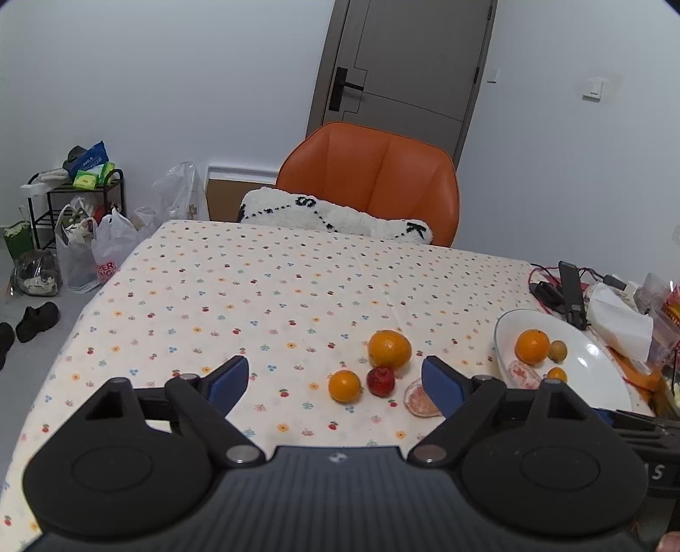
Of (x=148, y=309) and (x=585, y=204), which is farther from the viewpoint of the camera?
(x=585, y=204)

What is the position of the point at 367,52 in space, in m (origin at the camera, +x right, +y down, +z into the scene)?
(0.141, -1.122, 1.316)

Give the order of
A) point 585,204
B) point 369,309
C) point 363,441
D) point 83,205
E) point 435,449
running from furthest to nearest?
point 83,205 > point 585,204 > point 369,309 > point 363,441 > point 435,449

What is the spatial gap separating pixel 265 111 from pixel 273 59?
0.279 meters

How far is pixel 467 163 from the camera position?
1.608m

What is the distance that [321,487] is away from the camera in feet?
0.161

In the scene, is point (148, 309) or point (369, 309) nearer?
point (148, 309)

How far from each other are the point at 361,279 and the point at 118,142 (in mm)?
1686

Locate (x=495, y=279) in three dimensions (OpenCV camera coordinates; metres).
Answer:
(0.261, 0.004, 0.494)

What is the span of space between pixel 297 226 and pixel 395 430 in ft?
1.887

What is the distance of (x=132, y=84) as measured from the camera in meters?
1.165

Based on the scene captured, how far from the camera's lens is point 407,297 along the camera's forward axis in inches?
15.34

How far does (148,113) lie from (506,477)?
1827 millimetres

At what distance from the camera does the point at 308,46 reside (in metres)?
1.271

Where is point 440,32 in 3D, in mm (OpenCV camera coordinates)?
(537, -1306, 1278)

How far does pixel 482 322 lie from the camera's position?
1.220ft

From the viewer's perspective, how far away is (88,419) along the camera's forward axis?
0.201 ft

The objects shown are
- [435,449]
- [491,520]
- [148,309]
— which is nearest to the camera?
[491,520]

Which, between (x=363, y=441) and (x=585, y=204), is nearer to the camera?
(x=363, y=441)

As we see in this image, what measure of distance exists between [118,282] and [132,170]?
1541mm

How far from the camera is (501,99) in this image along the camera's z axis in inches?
50.88

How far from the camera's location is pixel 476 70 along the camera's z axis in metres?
1.410

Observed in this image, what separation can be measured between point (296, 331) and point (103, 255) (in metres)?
1.287
